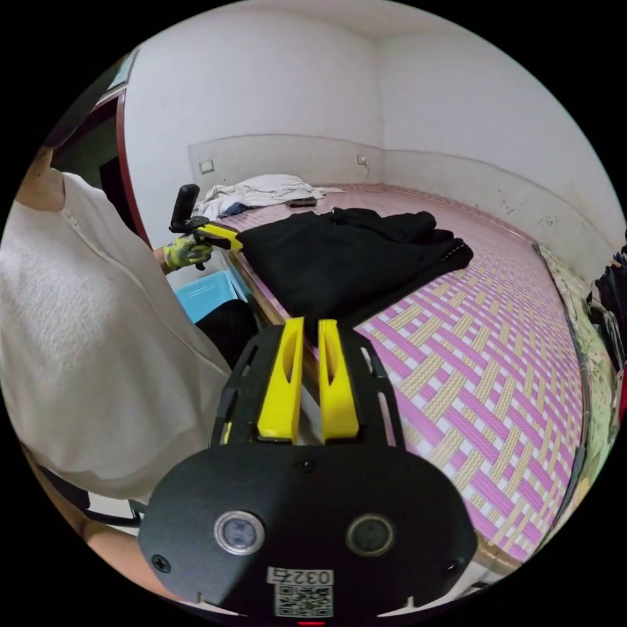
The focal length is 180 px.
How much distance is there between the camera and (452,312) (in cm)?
19.4

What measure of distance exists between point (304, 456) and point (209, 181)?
1.526 metres

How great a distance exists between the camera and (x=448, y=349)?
156mm

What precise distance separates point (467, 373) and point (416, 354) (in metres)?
0.058

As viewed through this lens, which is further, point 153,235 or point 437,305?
point 153,235

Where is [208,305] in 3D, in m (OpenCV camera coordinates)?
(-0.761, -0.110, 1.238)

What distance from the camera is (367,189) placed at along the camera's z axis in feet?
4.741

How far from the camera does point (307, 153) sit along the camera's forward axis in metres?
1.156

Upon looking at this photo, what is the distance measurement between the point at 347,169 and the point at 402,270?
184.5cm

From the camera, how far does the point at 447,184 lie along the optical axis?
113.4cm

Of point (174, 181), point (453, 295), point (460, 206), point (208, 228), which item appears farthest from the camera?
point (460, 206)

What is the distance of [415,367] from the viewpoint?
0.484ft

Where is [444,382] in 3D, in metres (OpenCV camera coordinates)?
(0.118, 0.055, 0.132)

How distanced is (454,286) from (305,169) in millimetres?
1600

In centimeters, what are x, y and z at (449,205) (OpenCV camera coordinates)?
(123.5, -101.8, 116.9)

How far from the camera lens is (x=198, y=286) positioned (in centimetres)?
115.1

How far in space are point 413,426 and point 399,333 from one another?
3.71 inches

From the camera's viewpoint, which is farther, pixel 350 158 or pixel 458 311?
pixel 350 158

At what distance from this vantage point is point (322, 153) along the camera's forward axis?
1.213 metres

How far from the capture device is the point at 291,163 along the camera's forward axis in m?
1.159

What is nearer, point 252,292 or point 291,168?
point 252,292

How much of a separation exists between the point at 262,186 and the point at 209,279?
0.713 metres

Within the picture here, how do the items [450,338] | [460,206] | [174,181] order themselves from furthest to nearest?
1. [460,206]
2. [174,181]
3. [450,338]
